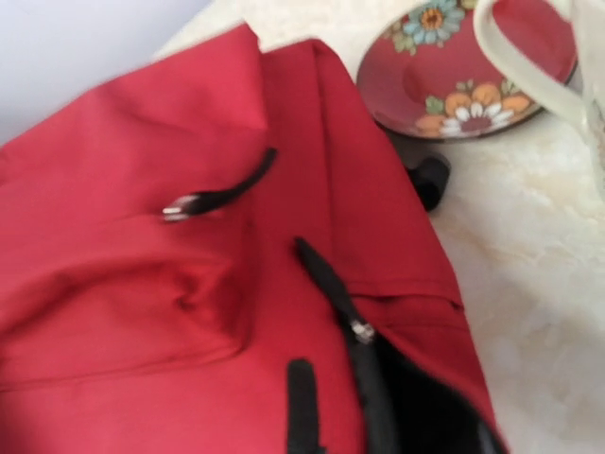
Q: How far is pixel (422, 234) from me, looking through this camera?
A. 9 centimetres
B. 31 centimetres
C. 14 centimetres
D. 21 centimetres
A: D.
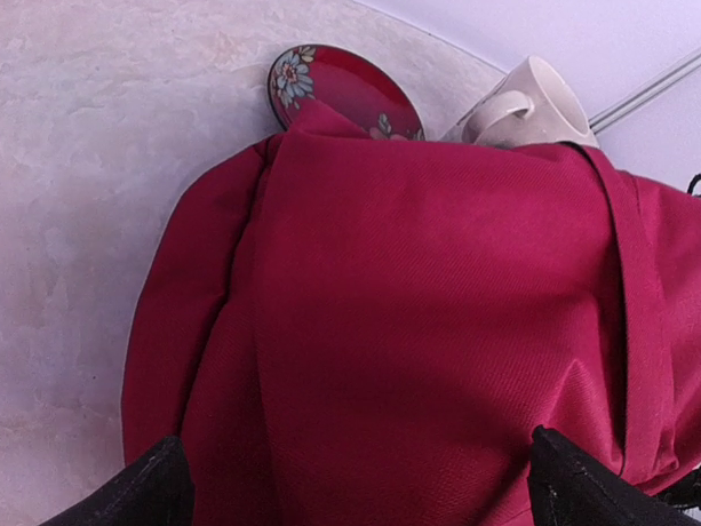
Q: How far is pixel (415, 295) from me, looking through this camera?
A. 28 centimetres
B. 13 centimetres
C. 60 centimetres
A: B.
